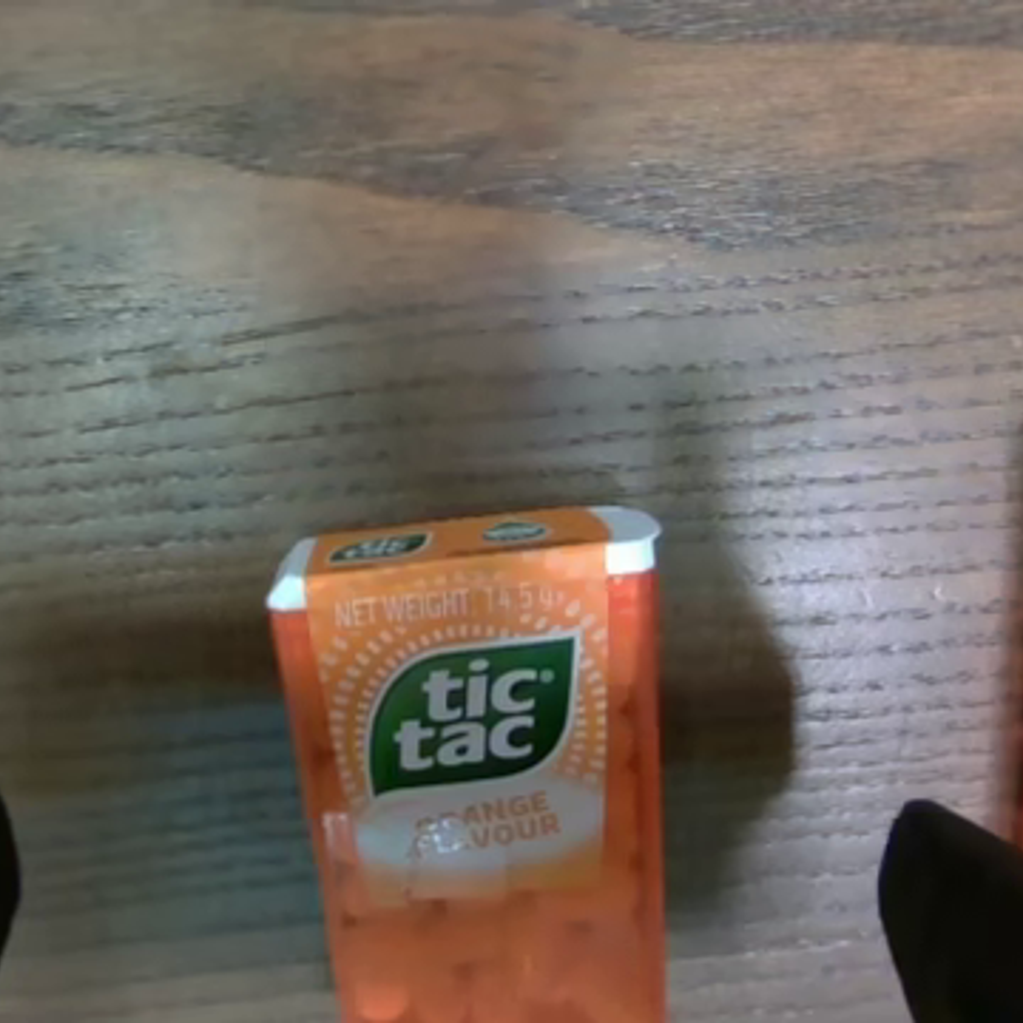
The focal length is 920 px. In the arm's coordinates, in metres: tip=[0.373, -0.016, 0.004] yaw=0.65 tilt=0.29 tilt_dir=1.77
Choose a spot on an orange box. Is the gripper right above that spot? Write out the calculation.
Orange box: pixel (478, 708)
Spot straight below the gripper: (431, 854)
Offset right in the image ≈ 0.005 m
Offset up in the image ≈ 0.016 m
Image right, in the arm's axes = (cos(yaw), sin(yaw)) = (cos(0.65), sin(0.65)) = (0.796, 0.605)
Image up, in the arm's axes = (-sin(yaw), cos(yaw)) = (-0.605, 0.796)
Move = offset right × image right + offset up × image up = 0.005 × (0.796, 0.605) + 0.016 × (-0.605, 0.796) = (-0.006, 0.016) m
New position = tip + move = (0.373, -0.016) + (-0.006, 0.016) = (0.367, 0.000) m
Length of the move = √((-0.006)² + 0.016²) = 0.017 m
Lined up (within 0.02 m)? 0.017 < 0.02, so yes
